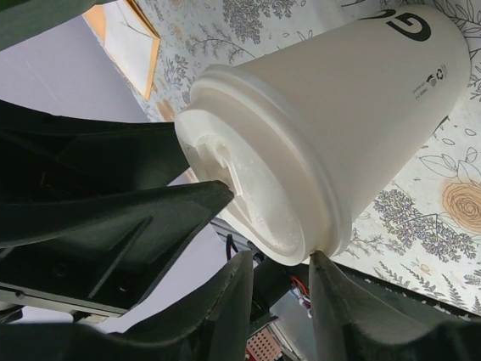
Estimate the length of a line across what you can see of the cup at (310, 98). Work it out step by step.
True size ≈ 7.1 cm
Endpoints: (258, 58), (400, 169)
Apparent size = √((400 - 258)² + (169 - 58)²) = 180 px
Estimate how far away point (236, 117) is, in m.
0.12
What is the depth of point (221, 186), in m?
0.16
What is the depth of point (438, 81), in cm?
15.8
